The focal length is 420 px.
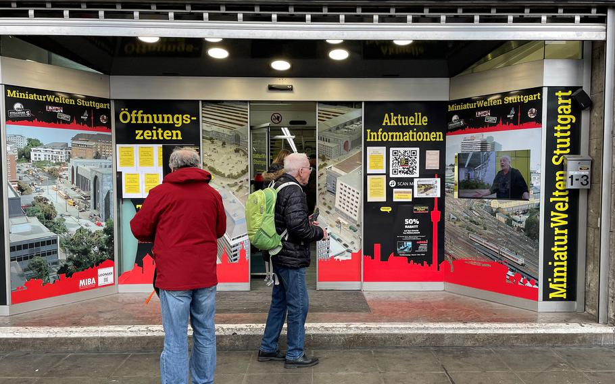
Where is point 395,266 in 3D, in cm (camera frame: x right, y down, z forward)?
(121, 102, 577)

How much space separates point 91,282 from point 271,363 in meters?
2.95

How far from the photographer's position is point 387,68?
17.7ft

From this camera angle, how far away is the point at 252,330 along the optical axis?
13.9 ft

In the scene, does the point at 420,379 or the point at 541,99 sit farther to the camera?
the point at 541,99

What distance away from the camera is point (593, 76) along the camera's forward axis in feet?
15.2

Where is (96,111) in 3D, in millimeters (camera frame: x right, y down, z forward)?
(-2750, -1055, 5473)

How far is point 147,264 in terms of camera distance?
18.9 feet

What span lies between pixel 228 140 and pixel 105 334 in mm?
2816

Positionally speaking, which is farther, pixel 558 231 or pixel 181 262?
pixel 558 231

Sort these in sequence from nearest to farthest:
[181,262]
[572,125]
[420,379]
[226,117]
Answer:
[181,262] → [420,379] → [572,125] → [226,117]

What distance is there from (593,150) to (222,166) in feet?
14.7

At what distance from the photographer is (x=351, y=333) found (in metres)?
4.24

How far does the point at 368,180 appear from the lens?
226 inches

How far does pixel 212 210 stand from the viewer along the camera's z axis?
3039 millimetres

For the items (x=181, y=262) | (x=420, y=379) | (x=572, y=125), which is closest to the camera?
(x=181, y=262)

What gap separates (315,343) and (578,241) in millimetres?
3188

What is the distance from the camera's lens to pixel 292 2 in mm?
3945

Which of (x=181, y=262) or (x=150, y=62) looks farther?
(x=150, y=62)

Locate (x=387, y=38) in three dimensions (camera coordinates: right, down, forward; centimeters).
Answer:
(77, -148, 402)

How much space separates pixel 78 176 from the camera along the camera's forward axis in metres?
5.33

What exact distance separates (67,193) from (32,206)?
42cm

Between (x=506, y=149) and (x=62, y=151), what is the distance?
5.44 meters
